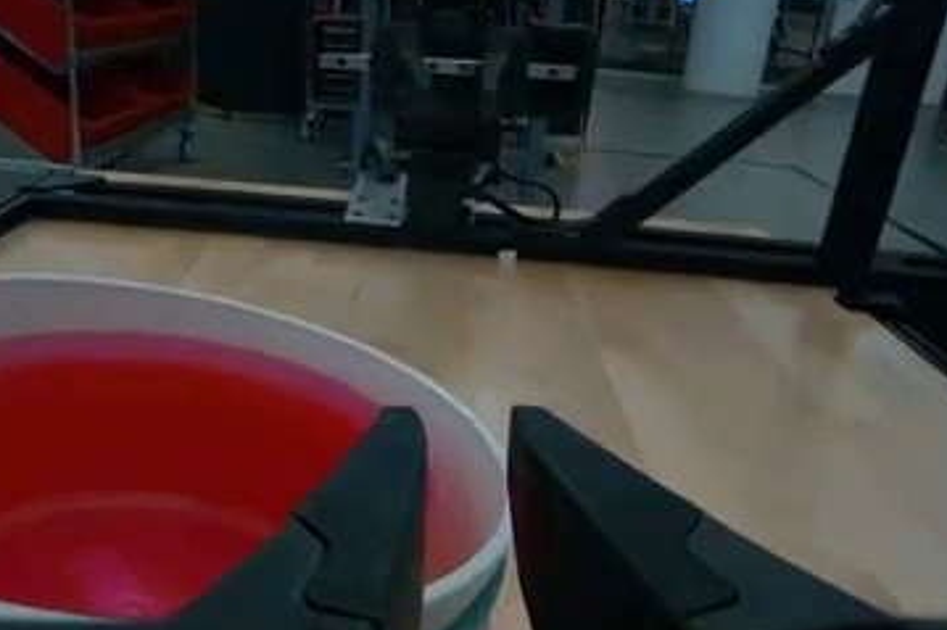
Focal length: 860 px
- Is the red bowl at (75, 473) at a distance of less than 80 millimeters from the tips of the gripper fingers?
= Nope.
